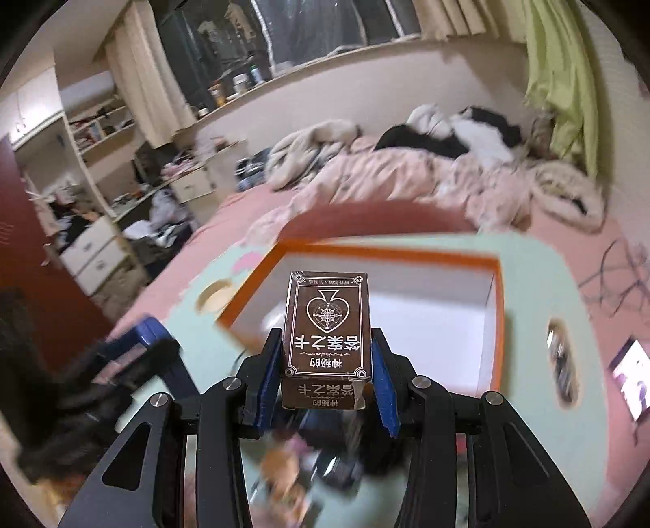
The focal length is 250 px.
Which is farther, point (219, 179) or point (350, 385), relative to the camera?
point (219, 179)

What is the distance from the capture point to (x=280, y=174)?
116.2cm

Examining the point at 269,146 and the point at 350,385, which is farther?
the point at 269,146

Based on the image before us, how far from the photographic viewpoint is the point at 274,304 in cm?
28.8

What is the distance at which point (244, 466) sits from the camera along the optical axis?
165mm

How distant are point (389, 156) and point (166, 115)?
1701 mm

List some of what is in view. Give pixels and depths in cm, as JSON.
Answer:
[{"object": "orange box", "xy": [498, 325], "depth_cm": 13.8}, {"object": "pale green table", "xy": [536, 276], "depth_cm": 21.1}, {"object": "brown card box", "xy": [327, 325], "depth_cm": 11.6}]

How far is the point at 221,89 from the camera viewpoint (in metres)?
1.276

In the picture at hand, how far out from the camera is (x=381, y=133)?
3.705 feet

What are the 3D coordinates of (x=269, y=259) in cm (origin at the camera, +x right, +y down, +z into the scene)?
(-6.1, -1.3, 27.9)

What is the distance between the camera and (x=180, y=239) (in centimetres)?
143.9

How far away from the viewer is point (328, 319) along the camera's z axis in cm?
11.8

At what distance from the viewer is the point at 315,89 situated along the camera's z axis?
42.72 inches

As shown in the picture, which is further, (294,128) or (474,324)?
(294,128)

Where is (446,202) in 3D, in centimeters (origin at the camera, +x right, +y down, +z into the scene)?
(26.5, -14.9, 47.9)

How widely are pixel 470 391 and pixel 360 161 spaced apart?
1.858ft

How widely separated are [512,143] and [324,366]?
1.145 m

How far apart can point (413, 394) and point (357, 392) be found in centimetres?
3.5
